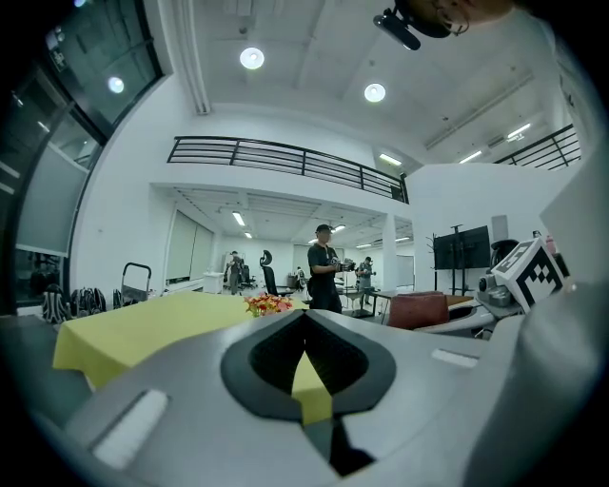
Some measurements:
Prompt: How far does the camera sit from point x=187, y=276?
(A) 134 feet
(B) 14 feet
(C) 63 feet
(D) 30 feet
Response: (B)

Prompt: From where this photo was taken, how far away is point x=220, y=166?
(A) 8 feet
(B) 5 feet
Response: (A)

Prompt: Could you work out the distance between point x=210, y=130 and point x=433, y=223?
(A) 67 feet
(B) 10 feet
(C) 36 feet
(D) 19 feet
Response: (D)

Prompt: How far into the scene is point x=210, y=130, counting from the camera?
(A) 9 feet
(B) 5 feet
Response: (A)

Prompt: Camera distance of point x=215, y=140?
(A) 8 feet
(B) 4 feet
Response: (A)

Prompt: How much more remote from the camera is point x=389, y=146 than point x=433, y=223?
(A) 8 feet
(B) 4 feet
(C) 2 feet
Response: (B)

Prompt: How far is point x=171, y=276 from where the picture was taken?
(A) 11 feet
(B) 19 feet
Response: (A)

